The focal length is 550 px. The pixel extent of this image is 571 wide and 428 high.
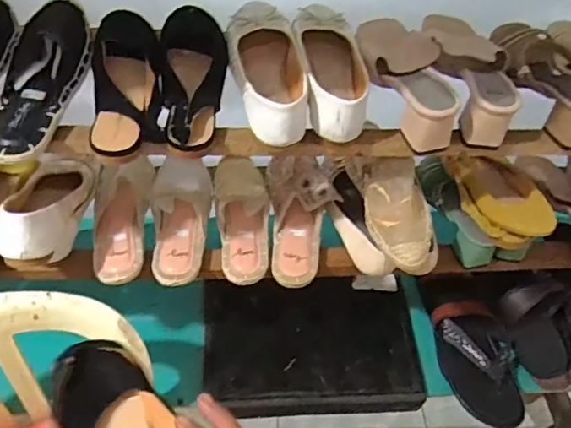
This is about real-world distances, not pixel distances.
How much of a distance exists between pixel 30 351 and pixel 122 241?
7.16 inches

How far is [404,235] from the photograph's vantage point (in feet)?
2.279

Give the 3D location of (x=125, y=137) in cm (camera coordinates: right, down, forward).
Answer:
(-17.3, -8.3, 59.3)

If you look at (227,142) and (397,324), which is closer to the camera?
(227,142)

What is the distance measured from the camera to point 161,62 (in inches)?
25.81

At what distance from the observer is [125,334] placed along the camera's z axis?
711 millimetres

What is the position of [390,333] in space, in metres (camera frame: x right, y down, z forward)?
(0.178, 0.202, 0.931)

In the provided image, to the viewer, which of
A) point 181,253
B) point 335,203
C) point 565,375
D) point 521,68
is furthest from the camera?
point 565,375

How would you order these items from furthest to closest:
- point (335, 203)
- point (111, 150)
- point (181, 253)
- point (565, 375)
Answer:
point (565, 375)
point (335, 203)
point (181, 253)
point (111, 150)

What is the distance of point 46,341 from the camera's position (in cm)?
71.1

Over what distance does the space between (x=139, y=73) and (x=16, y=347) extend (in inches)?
15.10

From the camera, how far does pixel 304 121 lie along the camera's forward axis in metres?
0.610

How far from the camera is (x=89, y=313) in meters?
0.706

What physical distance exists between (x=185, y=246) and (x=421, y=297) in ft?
1.537

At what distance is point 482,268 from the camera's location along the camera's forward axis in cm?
81.5

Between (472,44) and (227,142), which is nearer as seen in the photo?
(227,142)

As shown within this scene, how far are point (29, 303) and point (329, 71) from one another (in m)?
0.473

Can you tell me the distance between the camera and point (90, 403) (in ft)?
1.526

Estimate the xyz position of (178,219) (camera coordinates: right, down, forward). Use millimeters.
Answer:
(-155, 7, 794)

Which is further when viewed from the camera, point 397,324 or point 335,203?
point 397,324

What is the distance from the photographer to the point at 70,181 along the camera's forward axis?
2.535 feet

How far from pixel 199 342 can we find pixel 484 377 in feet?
1.529

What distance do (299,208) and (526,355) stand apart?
47.3 cm
